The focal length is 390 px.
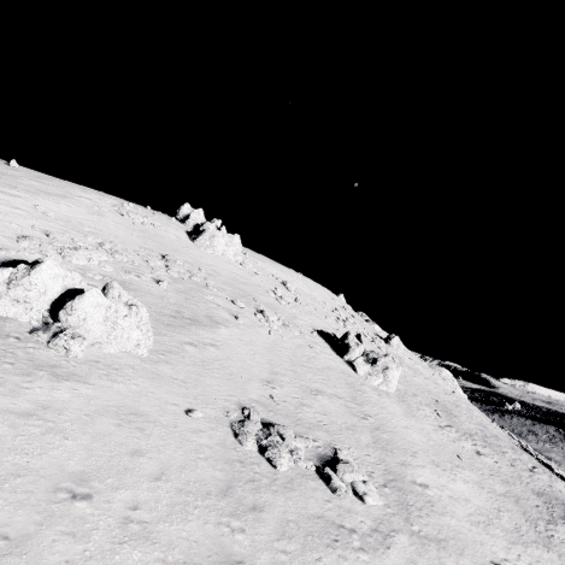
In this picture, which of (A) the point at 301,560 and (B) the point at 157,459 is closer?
(A) the point at 301,560

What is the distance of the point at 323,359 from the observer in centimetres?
3153

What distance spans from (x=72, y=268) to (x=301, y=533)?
19.1 m

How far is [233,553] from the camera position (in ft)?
33.8

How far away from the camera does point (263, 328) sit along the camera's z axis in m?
30.6

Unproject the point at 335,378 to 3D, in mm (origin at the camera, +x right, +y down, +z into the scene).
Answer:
(3985, 7237, 28576)

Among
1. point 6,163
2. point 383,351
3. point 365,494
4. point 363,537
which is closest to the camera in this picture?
point 363,537

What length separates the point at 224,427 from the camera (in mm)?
15949

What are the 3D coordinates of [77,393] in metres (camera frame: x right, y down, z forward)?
(-6.99, 3.82, 13.38)

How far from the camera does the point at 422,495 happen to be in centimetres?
1874

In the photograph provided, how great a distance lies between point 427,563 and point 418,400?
23.7m

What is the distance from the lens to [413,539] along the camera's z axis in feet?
49.3

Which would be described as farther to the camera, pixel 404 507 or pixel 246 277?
pixel 246 277

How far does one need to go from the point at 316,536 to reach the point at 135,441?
6.61 metres

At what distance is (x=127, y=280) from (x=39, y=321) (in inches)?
368

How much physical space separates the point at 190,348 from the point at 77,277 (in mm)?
6696

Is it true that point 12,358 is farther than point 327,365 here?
No

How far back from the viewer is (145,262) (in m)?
30.2

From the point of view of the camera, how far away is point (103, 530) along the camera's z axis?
9.24 m

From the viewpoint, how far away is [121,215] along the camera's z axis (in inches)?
1513

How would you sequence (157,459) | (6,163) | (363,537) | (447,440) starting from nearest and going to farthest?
(157,459) < (363,537) < (447,440) < (6,163)

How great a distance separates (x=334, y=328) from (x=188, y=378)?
28.2 meters

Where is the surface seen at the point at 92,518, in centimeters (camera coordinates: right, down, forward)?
(-457, 570, 939)
